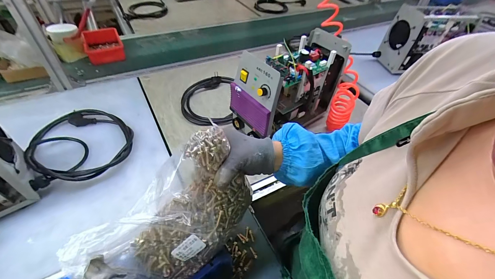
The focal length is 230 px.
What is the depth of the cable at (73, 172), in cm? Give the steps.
Edge pixels: (24, 158), (134, 133)
Physical span ≈ 30.4 cm
Apparent span = √((134 - 24)² + (158 - 133)²) = 113 px
Depth = focal length × physical span / apparent span = 230 × 30.4 / 113 = 61.9 cm
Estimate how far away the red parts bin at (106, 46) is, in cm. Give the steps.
Edge pixels: (83, 49), (122, 42)
Physical span ≈ 16.5 cm
Apparent span = √((122 - 83)² + (49 - 42)²) = 40 px
Depth = focal length × physical span / apparent span = 230 × 16.5 / 40 = 94.9 cm
